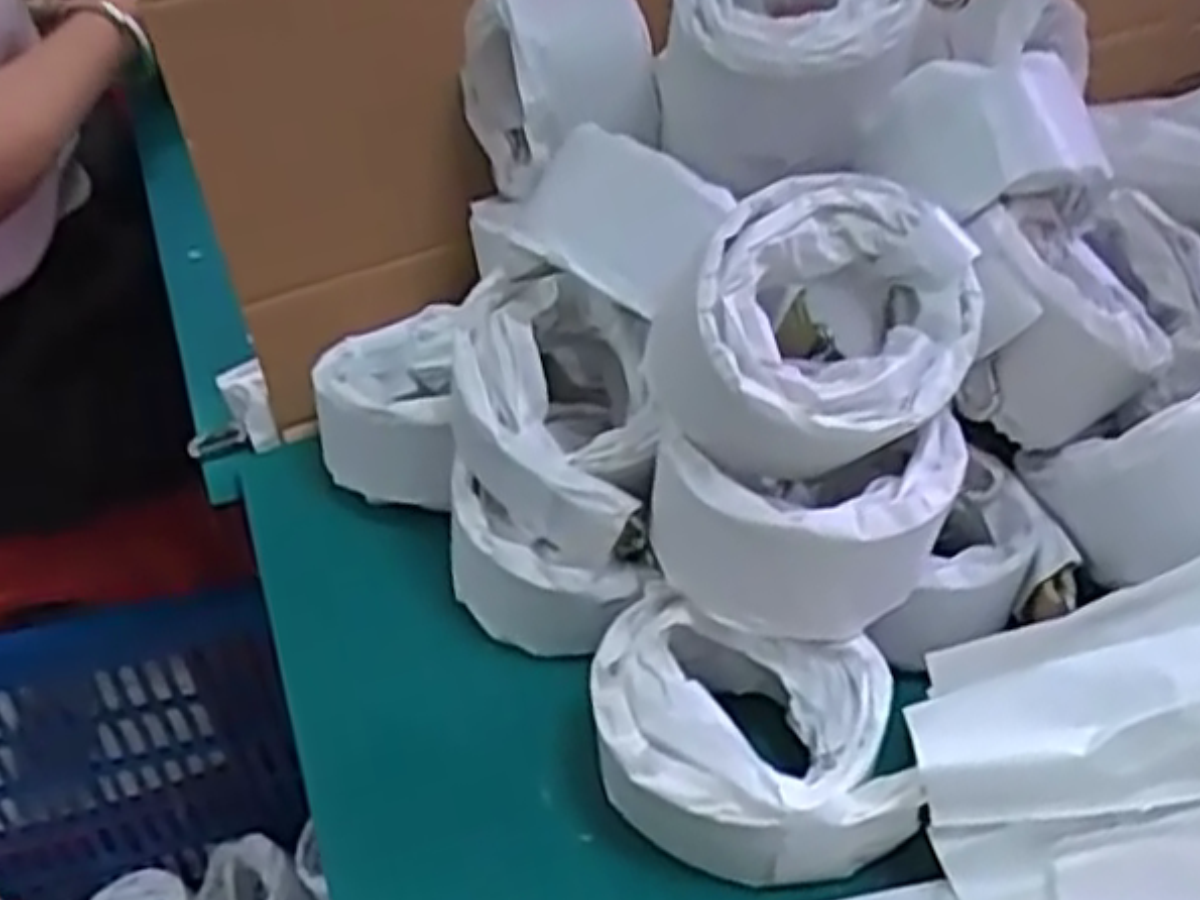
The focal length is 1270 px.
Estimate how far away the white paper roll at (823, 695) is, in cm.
40.8
